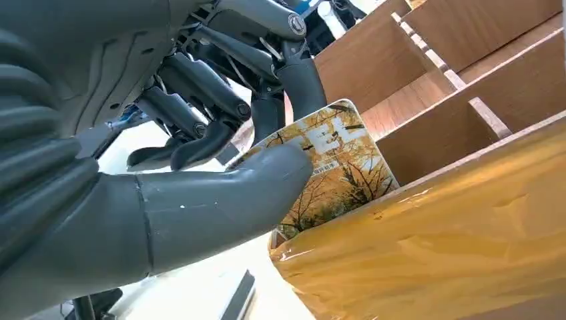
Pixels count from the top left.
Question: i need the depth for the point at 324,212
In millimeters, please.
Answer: approximately 120 millimeters

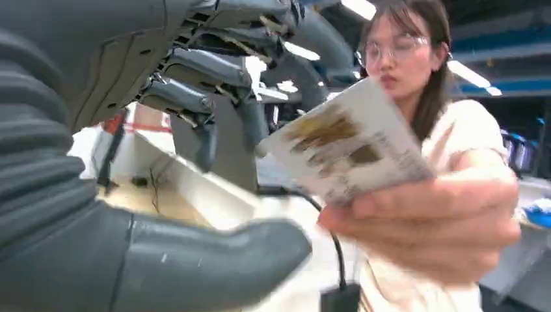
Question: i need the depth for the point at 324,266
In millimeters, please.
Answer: approximately 370 millimeters

